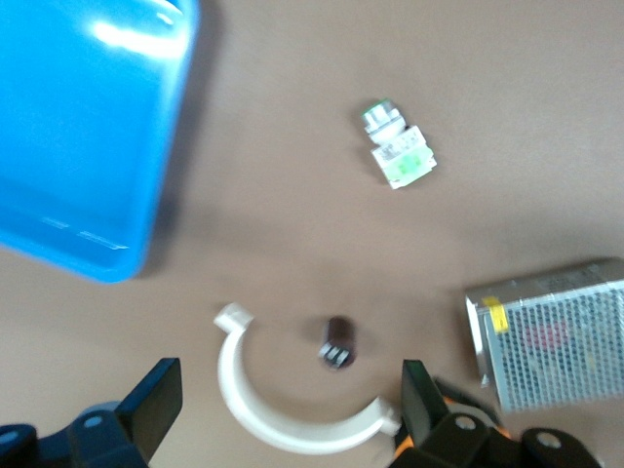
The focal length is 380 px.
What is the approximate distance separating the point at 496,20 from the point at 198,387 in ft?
1.37

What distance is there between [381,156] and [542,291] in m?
0.17

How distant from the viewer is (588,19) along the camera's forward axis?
265 millimetres

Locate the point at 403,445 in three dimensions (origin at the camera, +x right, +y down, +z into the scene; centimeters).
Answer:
(7.9, 18.7, 33.9)

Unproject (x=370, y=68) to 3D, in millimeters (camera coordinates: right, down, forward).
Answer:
(43, -130, 288)

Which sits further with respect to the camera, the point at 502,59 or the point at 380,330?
the point at 380,330

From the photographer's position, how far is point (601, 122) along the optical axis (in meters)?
0.28

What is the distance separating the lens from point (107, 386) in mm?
401

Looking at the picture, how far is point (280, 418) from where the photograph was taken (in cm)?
38.7

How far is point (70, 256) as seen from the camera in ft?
1.09

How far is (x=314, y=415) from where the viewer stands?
386 mm

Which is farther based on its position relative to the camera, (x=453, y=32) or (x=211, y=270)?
(x=211, y=270)

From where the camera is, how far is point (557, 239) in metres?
0.31

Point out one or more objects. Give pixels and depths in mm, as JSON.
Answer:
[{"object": "white clamp", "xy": [265, 422], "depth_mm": 374}]

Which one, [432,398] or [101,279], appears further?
[101,279]

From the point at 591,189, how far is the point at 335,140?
206mm

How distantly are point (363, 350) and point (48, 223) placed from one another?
0.32 metres

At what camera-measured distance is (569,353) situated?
30.0 centimetres
